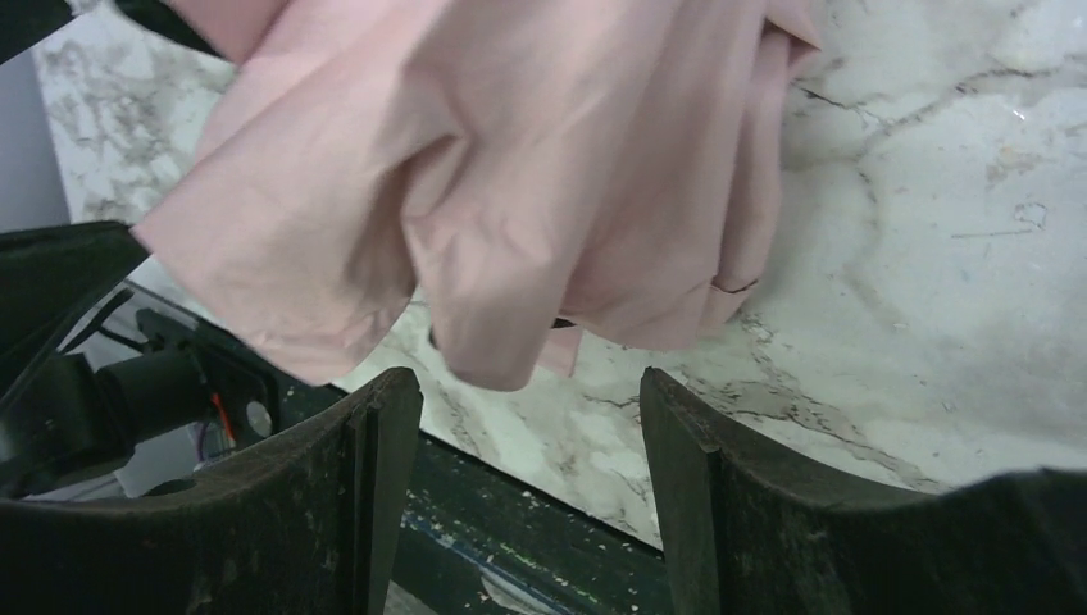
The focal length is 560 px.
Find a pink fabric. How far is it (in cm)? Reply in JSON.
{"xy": [500, 153], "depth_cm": 12.4}
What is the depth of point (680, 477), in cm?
10.2
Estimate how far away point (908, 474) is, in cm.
18.2
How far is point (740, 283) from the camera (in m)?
0.174
